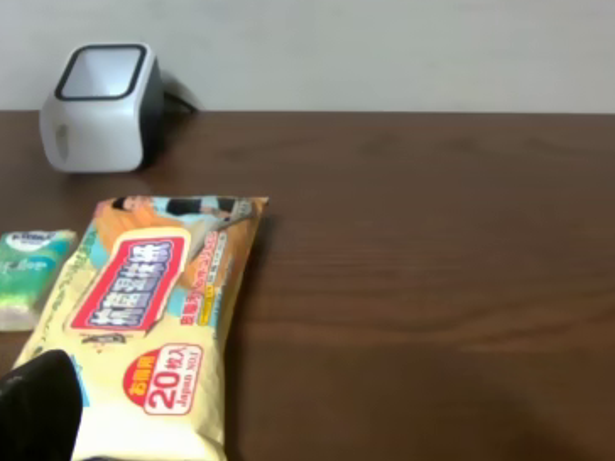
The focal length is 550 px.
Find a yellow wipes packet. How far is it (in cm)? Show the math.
Position in the image: (137, 314)
Opposite edges: (42, 316), (224, 343)
Apparent span = √((224 - 42)² + (343 - 316)²) = 184 px
Real span ≈ 9.9 cm
Distance = focal length · real span / apparent span = 550 · 9.9 / 184 = 29.6 cm
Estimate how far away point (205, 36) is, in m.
0.572
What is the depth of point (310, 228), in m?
0.416
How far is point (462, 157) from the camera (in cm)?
51.1
